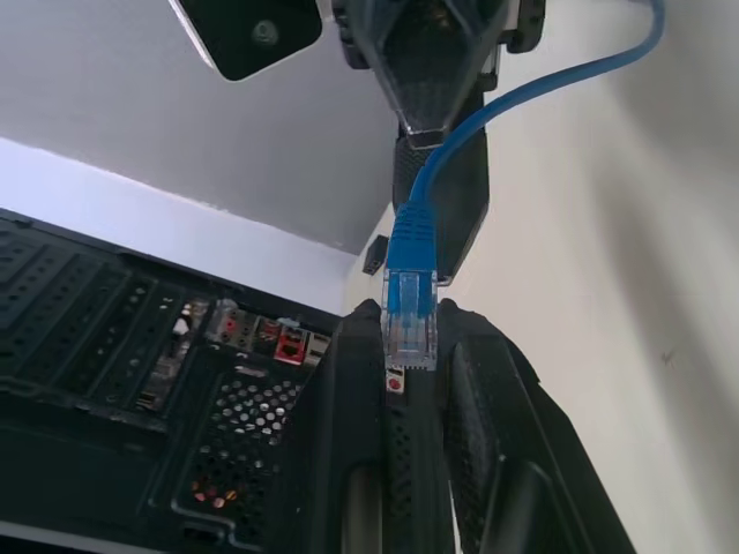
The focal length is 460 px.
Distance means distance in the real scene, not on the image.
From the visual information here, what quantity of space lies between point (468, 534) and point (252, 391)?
232mm

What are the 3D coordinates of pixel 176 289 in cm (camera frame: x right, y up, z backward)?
(-13.6, -0.7, -32.0)

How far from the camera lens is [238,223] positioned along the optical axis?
0.914 m

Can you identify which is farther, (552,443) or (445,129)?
(445,129)

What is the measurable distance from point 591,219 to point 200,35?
7.90 inches

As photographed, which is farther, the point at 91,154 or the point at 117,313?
the point at 91,154

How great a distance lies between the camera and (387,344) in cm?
8.6

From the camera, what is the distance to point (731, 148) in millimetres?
171

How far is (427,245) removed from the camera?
88mm

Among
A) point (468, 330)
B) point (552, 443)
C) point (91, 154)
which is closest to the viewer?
point (552, 443)

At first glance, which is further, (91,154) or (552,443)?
(91,154)

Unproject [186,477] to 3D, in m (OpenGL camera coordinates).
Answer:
(-0.095, -0.103, -0.234)

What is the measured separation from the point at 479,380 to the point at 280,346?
26.5 cm

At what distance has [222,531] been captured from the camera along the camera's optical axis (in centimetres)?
22.4

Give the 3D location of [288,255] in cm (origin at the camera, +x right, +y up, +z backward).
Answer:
(-16.1, 4.8, -90.5)

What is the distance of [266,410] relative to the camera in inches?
10.96

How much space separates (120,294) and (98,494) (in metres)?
0.132

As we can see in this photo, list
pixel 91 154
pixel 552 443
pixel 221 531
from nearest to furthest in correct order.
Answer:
1. pixel 552 443
2. pixel 221 531
3. pixel 91 154

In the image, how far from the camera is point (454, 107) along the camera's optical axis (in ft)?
0.267

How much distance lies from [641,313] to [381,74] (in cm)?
16.1

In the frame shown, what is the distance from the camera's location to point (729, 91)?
0.180 meters

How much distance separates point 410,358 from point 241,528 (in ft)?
0.637

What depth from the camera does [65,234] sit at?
0.324 metres
